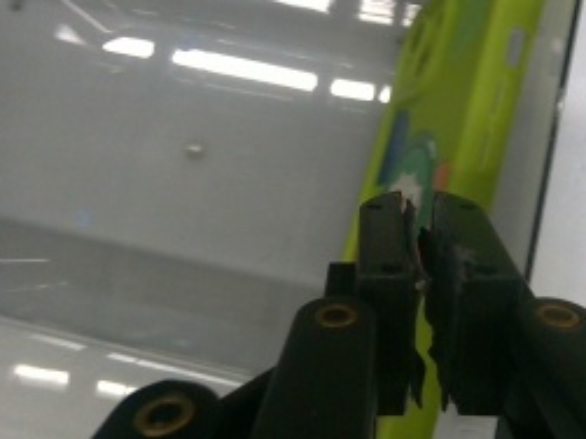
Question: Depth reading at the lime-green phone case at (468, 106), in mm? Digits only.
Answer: 113

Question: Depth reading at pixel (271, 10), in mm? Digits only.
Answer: 215

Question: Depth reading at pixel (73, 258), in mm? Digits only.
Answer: 224

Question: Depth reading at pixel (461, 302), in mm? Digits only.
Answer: 76

